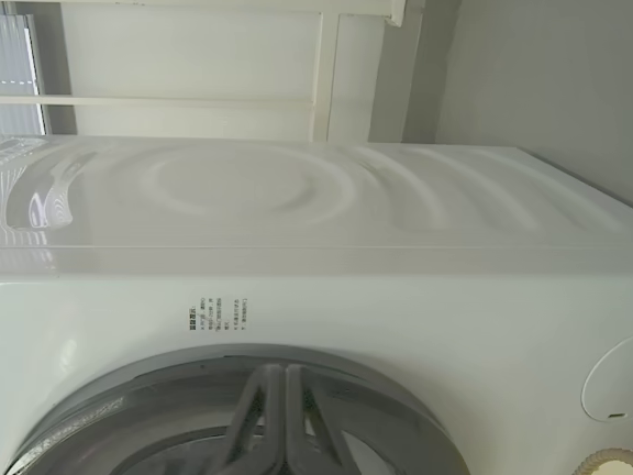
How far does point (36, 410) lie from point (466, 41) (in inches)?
37.90

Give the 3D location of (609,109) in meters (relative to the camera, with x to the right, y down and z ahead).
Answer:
(0.338, -0.145, 0.692)

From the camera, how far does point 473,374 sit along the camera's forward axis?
0.469m

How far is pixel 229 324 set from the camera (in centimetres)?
41.0

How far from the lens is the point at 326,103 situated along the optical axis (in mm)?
1284

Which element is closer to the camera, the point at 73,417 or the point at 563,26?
the point at 73,417

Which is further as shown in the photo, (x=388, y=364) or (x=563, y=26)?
(x=563, y=26)

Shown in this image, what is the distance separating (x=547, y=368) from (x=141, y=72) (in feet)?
3.428

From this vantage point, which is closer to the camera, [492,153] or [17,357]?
[17,357]

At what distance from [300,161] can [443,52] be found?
0.588 metres

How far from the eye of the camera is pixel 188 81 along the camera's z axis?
1235 millimetres

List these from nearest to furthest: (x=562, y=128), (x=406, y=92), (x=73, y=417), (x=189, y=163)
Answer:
(x=73, y=417) < (x=189, y=163) < (x=562, y=128) < (x=406, y=92)

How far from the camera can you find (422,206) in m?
0.578

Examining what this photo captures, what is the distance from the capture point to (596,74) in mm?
723

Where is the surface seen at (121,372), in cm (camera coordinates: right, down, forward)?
(-15.6, 10.5, 40.5)

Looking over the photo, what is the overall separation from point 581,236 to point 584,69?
30.3 centimetres

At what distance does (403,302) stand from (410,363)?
0.187 feet

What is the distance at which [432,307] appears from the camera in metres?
0.441

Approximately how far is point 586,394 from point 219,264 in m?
0.357

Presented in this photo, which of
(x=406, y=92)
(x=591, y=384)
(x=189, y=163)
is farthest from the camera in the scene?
(x=406, y=92)

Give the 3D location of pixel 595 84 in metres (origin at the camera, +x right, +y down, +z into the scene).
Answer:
(0.333, -0.180, 0.721)

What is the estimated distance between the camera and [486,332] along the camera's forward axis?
1.498 feet

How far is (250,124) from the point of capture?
128.5cm
